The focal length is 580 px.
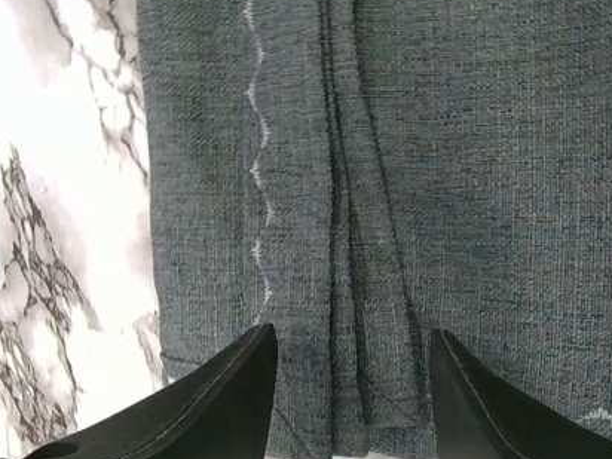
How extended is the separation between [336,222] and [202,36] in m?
0.069

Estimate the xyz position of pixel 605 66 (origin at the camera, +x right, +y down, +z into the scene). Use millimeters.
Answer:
(74, -40, 138)

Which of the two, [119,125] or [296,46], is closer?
[296,46]

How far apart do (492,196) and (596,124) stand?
31 millimetres

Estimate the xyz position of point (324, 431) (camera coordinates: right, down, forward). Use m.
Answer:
(0.005, 0.055, 0.157)

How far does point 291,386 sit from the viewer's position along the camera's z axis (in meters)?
0.161

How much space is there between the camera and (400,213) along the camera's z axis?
16.2 cm

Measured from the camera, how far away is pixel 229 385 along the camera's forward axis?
10.6cm

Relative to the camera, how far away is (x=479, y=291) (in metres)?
0.152

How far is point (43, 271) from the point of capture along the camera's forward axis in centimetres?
23.0

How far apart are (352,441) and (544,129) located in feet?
0.323

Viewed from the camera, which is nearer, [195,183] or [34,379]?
[195,183]

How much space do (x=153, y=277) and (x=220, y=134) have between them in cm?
6.0

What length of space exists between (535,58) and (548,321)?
0.068m

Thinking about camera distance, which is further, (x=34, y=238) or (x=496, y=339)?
(x=34, y=238)

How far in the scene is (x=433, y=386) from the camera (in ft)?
0.441

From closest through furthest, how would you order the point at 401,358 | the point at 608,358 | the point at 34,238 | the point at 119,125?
the point at 608,358, the point at 401,358, the point at 119,125, the point at 34,238

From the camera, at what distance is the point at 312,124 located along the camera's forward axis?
162mm

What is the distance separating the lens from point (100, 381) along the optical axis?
223 mm

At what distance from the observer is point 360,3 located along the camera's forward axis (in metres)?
0.164

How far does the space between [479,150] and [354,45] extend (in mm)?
45

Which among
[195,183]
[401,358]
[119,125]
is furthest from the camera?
[119,125]

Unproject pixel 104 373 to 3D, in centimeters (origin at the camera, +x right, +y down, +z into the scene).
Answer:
(-7.4, 5.4, 22.2)
